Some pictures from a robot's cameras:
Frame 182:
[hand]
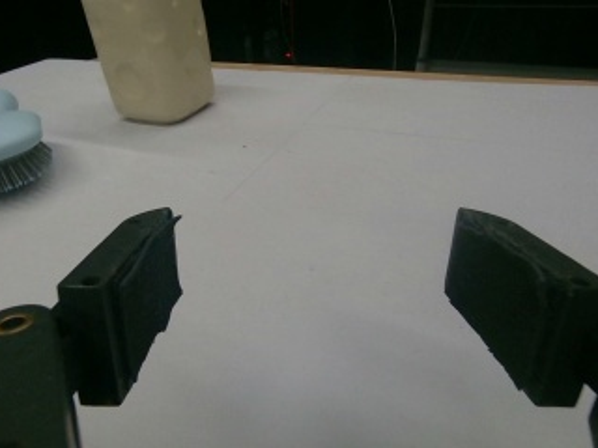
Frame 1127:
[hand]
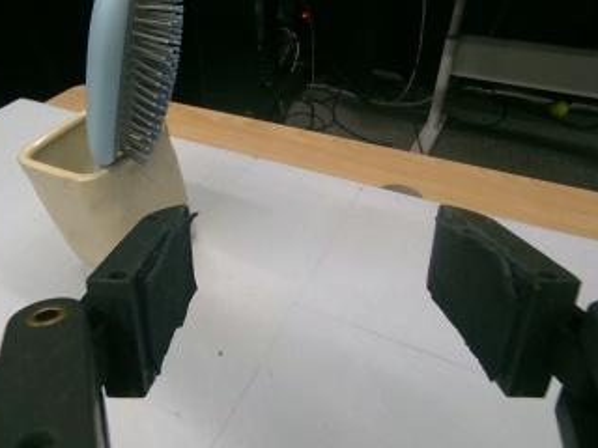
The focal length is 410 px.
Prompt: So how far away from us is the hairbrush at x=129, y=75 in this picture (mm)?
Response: 199

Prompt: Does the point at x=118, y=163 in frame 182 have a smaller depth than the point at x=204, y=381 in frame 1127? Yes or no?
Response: No.

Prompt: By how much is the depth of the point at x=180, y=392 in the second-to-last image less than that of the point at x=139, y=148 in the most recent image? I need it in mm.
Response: 86

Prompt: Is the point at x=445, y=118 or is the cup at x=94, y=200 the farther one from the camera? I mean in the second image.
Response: point at x=445, y=118

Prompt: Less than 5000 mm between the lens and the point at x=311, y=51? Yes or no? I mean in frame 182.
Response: Yes.

